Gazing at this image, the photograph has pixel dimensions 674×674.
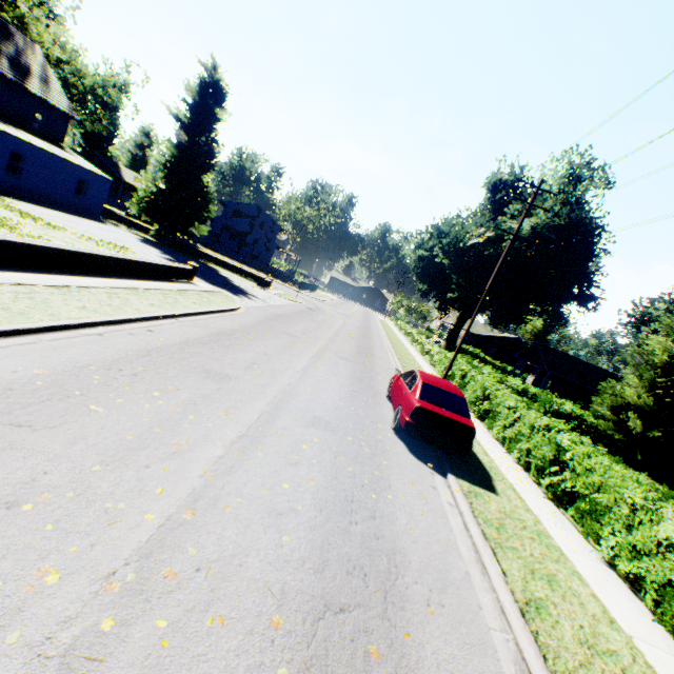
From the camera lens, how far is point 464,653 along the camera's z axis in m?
3.64

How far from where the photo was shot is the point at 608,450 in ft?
76.5

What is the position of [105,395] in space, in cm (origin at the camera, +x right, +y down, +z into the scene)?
(-367, 93, 535)

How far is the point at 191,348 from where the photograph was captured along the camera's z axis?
888 cm

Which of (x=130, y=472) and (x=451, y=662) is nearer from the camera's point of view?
(x=451, y=662)

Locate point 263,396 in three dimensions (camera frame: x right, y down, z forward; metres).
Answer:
(-1.70, 1.38, 7.84)

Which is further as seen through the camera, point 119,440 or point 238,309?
point 238,309

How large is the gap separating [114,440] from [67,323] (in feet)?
13.0

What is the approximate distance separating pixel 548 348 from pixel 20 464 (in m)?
40.4

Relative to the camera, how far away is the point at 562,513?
330 inches

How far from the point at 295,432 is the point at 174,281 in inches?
480

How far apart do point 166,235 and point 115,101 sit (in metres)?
17.9

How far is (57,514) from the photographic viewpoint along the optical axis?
322 centimetres

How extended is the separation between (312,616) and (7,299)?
26.9ft

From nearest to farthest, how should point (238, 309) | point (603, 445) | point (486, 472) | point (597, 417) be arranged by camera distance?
1. point (486, 472)
2. point (238, 309)
3. point (597, 417)
4. point (603, 445)

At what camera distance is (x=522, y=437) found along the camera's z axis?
36.2ft

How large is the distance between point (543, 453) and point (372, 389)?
5647mm

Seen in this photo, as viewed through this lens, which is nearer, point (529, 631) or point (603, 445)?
point (529, 631)

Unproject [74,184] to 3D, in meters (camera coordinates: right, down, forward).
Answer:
(-20.11, -11.65, 25.80)

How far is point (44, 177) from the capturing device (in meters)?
23.5

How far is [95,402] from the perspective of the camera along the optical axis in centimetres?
506

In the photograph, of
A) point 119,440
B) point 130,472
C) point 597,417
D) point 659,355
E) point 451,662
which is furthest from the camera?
point 597,417

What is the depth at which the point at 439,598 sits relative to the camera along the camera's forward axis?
13.9 feet
